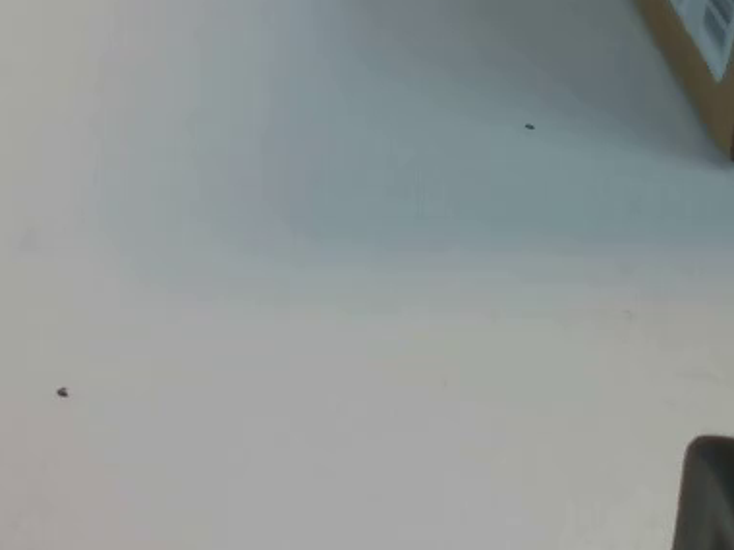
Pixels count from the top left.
**From the camera's point of view, is the point at x=520, y=72 more than 10 inches away? Write 1 for yes and 0 for no.**
1

**Where along the depth axis is the point at x=215, y=462, counting from the camera (inches)?**
10.3

**What distance separates the point at x=116, y=294 from the camera (inches)?**
11.8

**How far back from the lens is the point at x=393, y=415 (inches)?**
10.8

**Judging from the image, how far is the point at x=226, y=498 from the point at x=116, y=294 (inches)?**
2.8

**Find out if the point at x=346, y=305 is farther than 6.7 inches from the camera
Write 1 for yes and 0 for no.**
1

